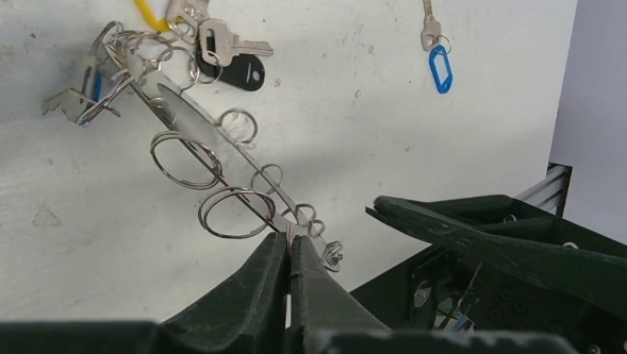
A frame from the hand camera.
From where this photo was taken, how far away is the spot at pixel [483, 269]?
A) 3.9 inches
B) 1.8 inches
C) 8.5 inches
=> C
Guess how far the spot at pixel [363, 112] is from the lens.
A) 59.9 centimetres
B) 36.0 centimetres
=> B
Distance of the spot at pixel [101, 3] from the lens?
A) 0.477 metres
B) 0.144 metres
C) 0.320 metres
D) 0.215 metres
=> D
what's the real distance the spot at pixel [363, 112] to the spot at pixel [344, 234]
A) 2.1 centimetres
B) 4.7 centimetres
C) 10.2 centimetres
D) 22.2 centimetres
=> C
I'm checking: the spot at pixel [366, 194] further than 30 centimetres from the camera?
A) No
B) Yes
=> B
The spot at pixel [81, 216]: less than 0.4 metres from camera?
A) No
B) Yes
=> B
